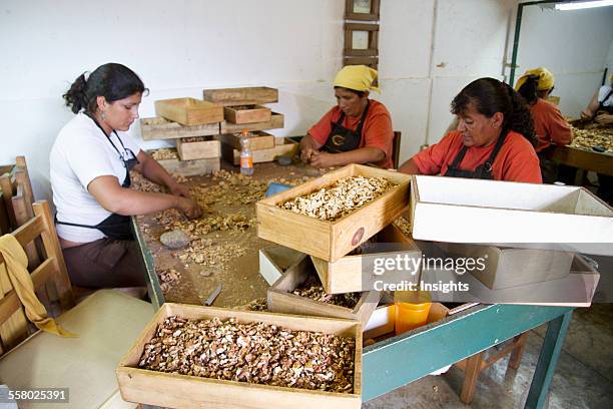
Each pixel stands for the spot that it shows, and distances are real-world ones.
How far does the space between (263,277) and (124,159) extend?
1.42 m

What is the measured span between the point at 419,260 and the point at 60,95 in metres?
2.92

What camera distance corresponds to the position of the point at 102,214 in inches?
95.6

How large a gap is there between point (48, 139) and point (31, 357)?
6.15ft

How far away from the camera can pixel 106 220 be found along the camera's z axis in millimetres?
2447

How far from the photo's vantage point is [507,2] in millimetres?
5062

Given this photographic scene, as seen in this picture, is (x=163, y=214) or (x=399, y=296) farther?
(x=163, y=214)

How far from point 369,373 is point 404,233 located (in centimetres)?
50

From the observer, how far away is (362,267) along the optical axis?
4.28 feet

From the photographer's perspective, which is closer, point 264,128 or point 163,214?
point 163,214

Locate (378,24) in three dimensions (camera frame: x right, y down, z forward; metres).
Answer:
(0.71, -1.79, 4.26)

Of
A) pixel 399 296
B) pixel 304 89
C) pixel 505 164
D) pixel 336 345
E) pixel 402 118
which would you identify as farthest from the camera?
pixel 402 118

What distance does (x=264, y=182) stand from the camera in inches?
115

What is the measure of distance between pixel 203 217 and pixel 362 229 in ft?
4.20

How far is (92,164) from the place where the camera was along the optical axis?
2160 millimetres

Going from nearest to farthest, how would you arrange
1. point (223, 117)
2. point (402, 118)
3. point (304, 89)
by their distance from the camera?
point (223, 117) → point (304, 89) → point (402, 118)

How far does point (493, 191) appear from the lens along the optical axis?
1.56m

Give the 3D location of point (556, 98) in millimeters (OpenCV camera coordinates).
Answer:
(3170, -1341, 5426)

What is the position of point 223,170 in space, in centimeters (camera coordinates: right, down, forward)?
(-62, -25, 319)

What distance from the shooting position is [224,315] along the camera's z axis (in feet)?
4.18

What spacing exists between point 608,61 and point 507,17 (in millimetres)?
2299

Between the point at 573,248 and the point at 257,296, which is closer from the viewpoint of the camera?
the point at 573,248

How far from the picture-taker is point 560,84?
6.00m
